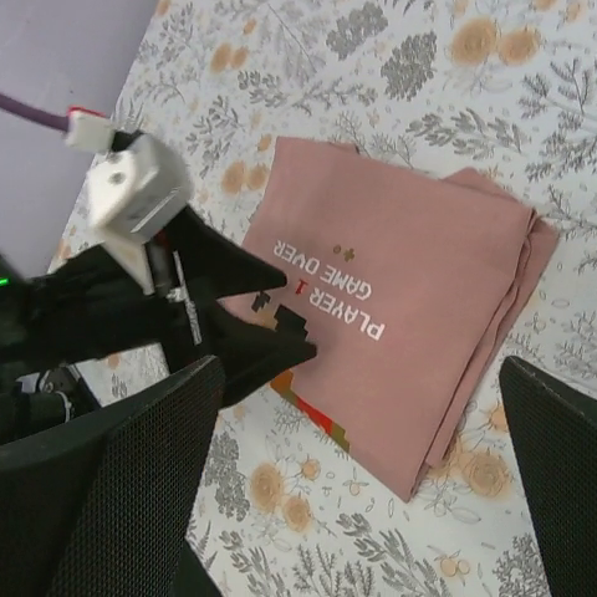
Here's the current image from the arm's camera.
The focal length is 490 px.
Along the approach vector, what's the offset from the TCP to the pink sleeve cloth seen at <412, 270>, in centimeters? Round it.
Approx. 17cm.
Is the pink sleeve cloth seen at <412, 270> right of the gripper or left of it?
I'd say right.
